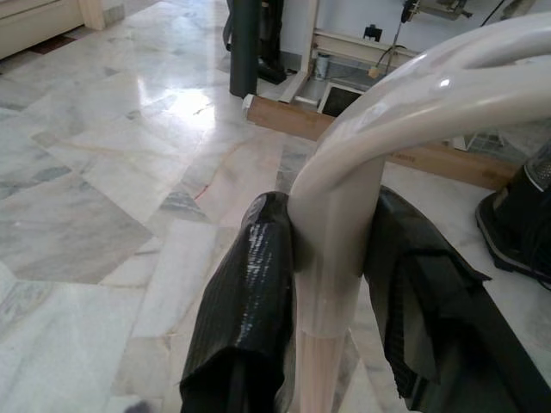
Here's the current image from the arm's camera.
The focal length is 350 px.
Q1. Between point 141,380 and point 24,266, what's closest to the camera?
1: point 24,266
2: point 141,380
A1. 2

Q2. Tell me the distance from the camera to point 63,188.
1: 105.7 centimetres
2: 216.7 centimetres
A2. 1

Q3. Tell me which of point 46,135 and point 50,263 is more distant from the lens.
1: point 46,135
2: point 50,263
A3. 1

Q4. Distance of point 132,236 from the lens?
1: 46.6 centimetres
2: 96.6 centimetres
A4. 2

Q5. What is the distance between the camera and point 109,200?
1: 104.6 centimetres
2: 62.2 centimetres
A5. 1

Q6. Say how far point 24,266 is from point 50,263.
1: 5.9 centimetres
2: 18.4 centimetres
3: 3.4 centimetres
4: 10.4 centimetres
A6. 1

